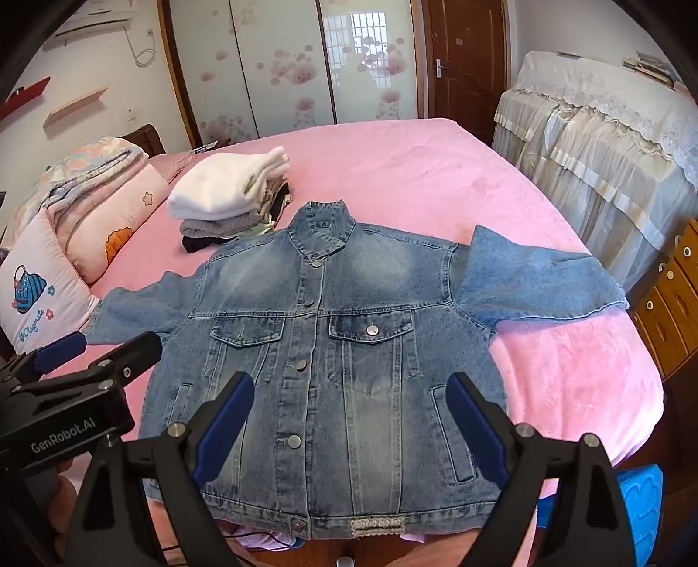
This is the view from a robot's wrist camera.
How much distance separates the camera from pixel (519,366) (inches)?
Approximately 12.3 in

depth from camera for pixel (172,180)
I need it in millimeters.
Approximately 1170 mm

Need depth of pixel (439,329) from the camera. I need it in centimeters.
Approximately 35.8 cm

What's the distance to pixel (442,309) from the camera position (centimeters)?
Approximately 37.8 cm

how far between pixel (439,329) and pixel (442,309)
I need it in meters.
Approximately 0.036 m

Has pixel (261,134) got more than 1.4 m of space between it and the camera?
Yes

